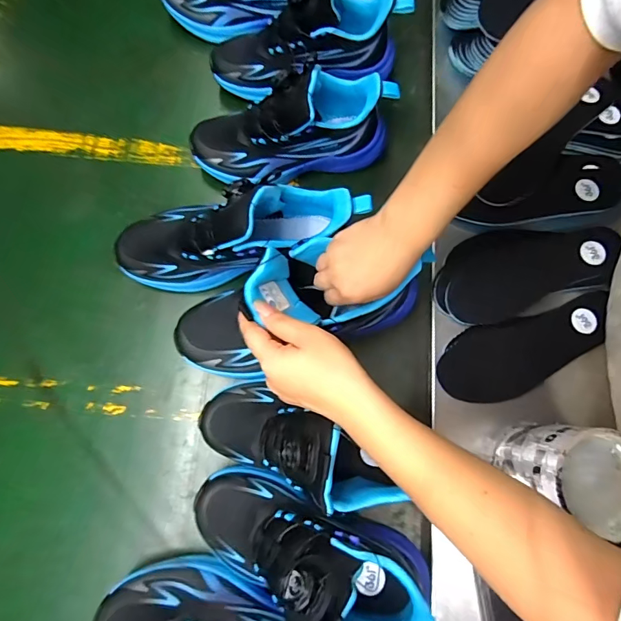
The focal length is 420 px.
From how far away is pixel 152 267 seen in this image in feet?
1.473

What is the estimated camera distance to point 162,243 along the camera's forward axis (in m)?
0.445

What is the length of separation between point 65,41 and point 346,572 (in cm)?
74.7

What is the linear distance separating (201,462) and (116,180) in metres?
0.353

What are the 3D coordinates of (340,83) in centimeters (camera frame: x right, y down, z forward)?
(3.5, -25.3, 45.5)

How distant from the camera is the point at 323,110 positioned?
19.65 inches

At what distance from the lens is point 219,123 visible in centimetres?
48.5

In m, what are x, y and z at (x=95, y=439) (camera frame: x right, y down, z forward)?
(-0.223, 0.133, 0.466)

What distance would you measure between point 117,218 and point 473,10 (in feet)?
1.647

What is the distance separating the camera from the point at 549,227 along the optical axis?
1.527ft

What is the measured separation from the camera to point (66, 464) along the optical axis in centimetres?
46.0

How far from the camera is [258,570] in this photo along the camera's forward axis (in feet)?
1.216

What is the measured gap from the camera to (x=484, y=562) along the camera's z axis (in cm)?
25.5

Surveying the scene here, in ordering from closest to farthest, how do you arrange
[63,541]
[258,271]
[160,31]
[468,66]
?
1. [258,271]
2. [63,541]
3. [468,66]
4. [160,31]

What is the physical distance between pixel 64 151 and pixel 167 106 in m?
0.146

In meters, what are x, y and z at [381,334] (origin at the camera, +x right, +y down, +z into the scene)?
(0.081, 0.026, 0.468)

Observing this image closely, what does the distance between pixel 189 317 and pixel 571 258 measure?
16.57 inches

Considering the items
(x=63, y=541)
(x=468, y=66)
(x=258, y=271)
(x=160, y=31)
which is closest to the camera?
(x=258, y=271)

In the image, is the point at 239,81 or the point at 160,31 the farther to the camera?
the point at 160,31

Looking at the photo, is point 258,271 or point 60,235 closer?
point 258,271

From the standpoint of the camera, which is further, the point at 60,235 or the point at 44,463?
the point at 60,235

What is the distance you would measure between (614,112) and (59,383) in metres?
0.717

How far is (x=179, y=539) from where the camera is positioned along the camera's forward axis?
1.438ft
